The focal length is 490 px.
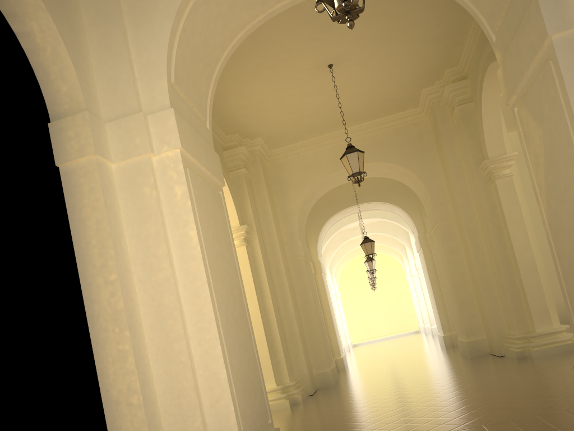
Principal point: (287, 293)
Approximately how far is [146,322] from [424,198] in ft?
34.8

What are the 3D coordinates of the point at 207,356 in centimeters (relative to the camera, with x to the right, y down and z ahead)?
(-78, 61, 481)

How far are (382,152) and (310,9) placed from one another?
5594 mm

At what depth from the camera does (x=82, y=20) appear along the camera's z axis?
201 inches

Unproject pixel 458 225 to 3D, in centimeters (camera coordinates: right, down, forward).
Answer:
(434, -174, 1245)

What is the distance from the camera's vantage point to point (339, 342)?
724 inches

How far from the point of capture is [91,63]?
507 centimetres

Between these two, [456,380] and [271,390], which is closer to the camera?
[456,380]

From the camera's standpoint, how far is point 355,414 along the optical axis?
820cm

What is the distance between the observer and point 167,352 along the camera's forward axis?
15.7 ft

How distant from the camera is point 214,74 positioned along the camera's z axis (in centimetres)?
634

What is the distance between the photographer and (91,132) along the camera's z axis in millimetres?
4664

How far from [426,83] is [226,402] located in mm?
9848

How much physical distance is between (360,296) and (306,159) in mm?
26782

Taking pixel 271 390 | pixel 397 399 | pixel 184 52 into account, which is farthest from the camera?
pixel 271 390

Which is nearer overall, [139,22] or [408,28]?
[139,22]

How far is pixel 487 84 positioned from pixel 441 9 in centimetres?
178

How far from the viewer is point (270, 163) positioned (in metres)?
13.6

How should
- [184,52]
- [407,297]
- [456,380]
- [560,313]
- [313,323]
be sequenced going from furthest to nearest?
[407,297]
[560,313]
[313,323]
[456,380]
[184,52]

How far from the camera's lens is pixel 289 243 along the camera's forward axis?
13.4m

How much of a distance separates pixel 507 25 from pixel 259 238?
24.5 ft

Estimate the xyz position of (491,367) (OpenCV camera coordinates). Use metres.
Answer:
(4.16, 1.50, 9.99)
